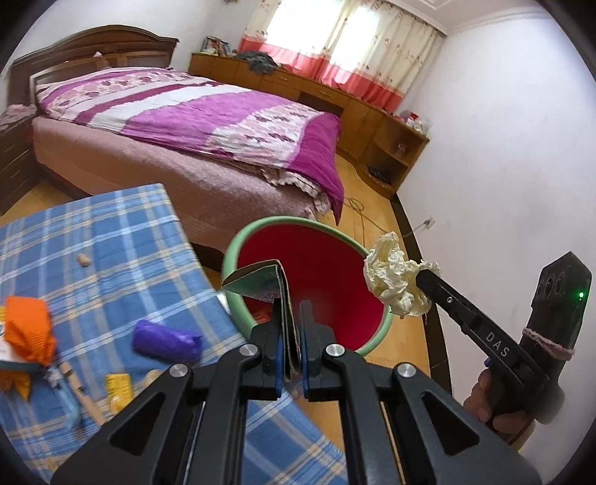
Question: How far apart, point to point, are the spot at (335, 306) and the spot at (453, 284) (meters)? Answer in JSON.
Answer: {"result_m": 1.044}

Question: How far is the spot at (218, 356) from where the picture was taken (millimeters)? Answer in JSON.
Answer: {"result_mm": 215}

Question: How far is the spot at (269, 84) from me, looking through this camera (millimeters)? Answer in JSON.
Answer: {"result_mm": 2364}

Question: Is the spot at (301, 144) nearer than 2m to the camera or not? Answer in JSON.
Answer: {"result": true}

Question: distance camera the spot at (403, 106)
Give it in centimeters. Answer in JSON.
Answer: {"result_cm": 247.9}

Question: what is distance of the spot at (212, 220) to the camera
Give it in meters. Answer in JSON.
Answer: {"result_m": 0.705}

